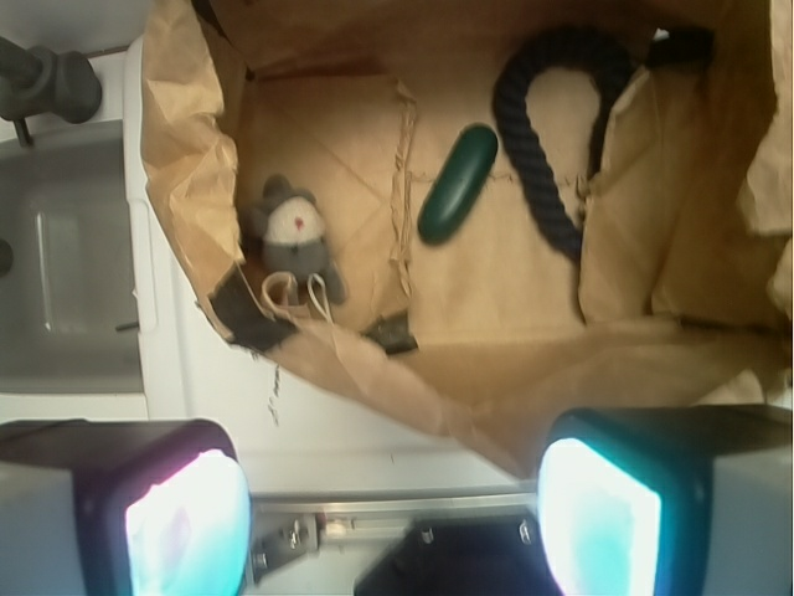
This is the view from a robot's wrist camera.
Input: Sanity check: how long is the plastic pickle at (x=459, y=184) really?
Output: Lengthwise, the plastic pickle at (x=459, y=184) comes in at around 74 mm.
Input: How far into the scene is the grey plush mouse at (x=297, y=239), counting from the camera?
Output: From where the picture was taken, the grey plush mouse at (x=297, y=239) is about 200 mm away.
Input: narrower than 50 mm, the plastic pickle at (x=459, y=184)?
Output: yes
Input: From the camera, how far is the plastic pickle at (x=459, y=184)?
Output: The plastic pickle at (x=459, y=184) sits 223 mm from the camera.
